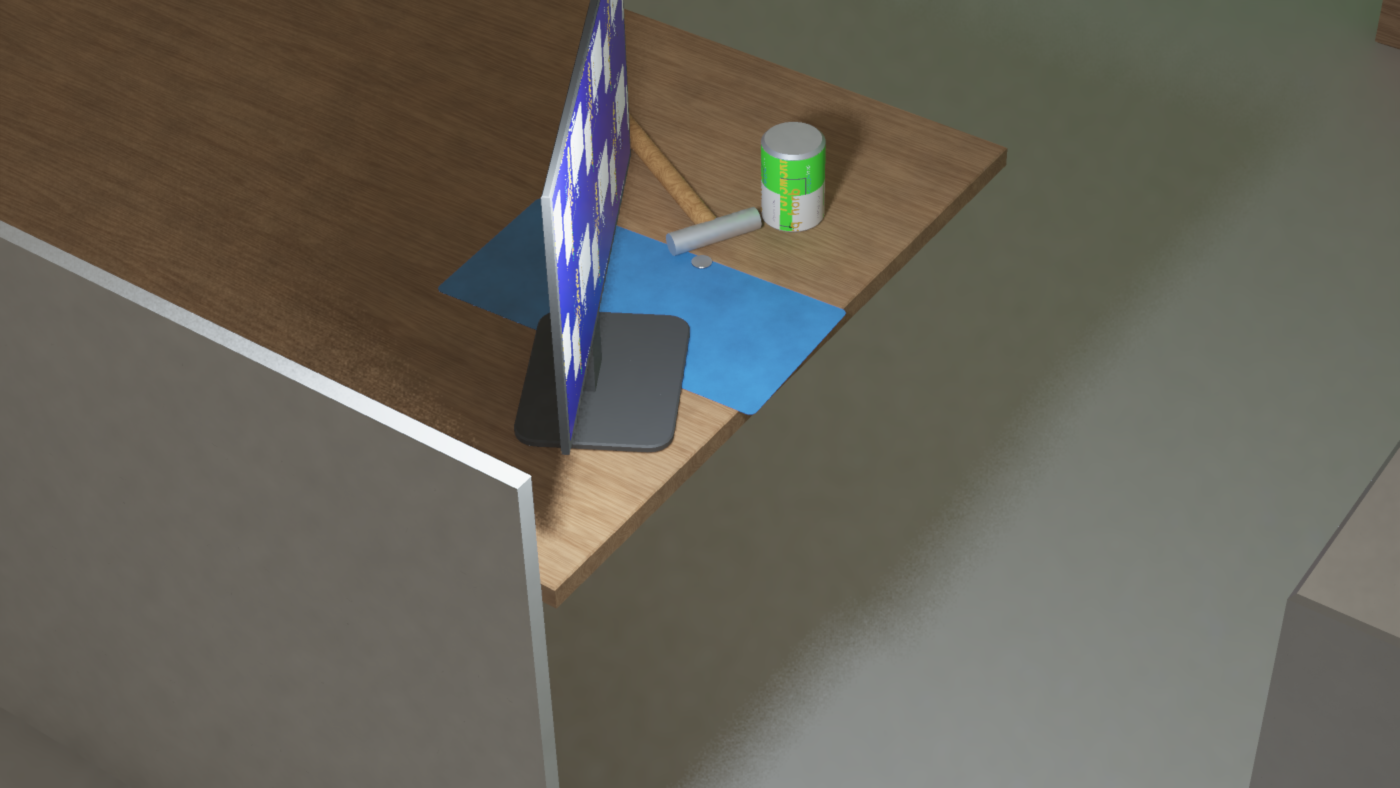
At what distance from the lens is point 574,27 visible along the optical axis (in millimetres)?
3121

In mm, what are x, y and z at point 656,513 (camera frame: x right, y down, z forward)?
(-64, 175, 3486)

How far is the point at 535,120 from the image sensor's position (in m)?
2.962

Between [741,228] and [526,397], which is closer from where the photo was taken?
[526,397]

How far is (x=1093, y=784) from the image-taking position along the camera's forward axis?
3.088m

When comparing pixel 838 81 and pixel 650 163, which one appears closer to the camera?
pixel 650 163

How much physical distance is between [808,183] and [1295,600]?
52.94 inches

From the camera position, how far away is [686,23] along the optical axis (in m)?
4.486

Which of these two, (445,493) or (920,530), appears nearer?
(445,493)

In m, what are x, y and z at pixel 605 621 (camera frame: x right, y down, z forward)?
(-0.132, 0.317, 3.325)

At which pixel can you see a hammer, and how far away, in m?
[689, 201], 2.787 m

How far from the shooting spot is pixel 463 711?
8.157ft

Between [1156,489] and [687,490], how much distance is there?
68.9 centimetres

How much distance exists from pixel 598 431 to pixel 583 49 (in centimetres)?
43.0

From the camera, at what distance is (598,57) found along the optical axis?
93.56 inches

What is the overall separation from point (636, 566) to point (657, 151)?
76.5cm

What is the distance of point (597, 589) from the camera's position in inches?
132.75

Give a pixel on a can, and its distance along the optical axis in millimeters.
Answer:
(793,176), 2720 millimeters

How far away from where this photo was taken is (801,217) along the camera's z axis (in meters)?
2.760
